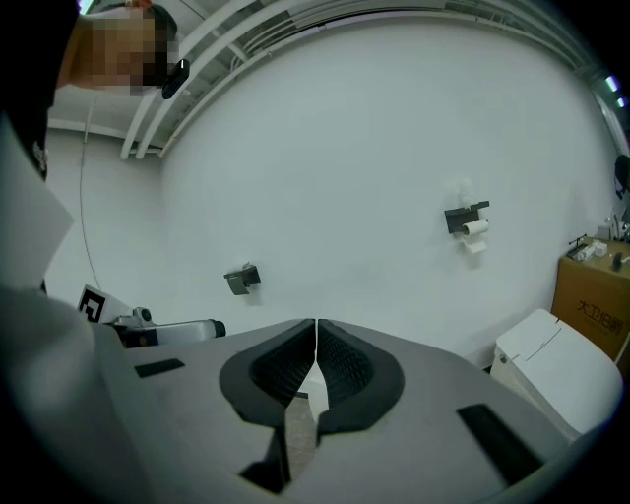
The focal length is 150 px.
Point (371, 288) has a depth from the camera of 62 cm.
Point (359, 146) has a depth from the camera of 55 cm.
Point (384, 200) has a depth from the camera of 56 cm.
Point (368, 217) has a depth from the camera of 59 cm.
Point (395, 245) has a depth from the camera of 57 cm.
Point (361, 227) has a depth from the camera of 60 cm.
